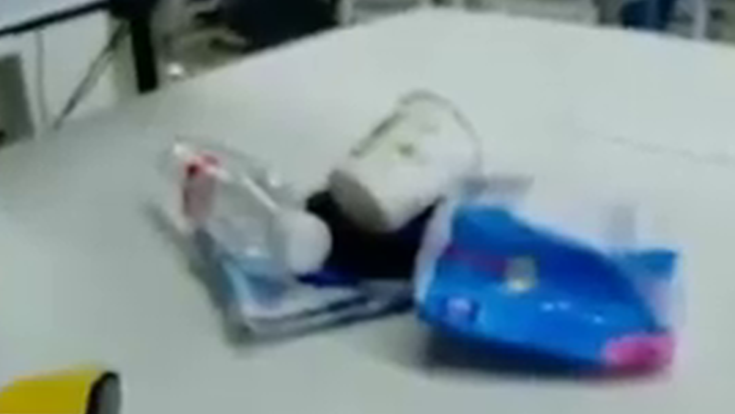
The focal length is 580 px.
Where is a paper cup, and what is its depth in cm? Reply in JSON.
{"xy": [423, 146], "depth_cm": 35.6}
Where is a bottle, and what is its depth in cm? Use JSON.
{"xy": [234, 201], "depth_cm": 33.4}
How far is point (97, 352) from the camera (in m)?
0.260
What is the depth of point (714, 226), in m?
0.395
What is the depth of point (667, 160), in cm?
50.8
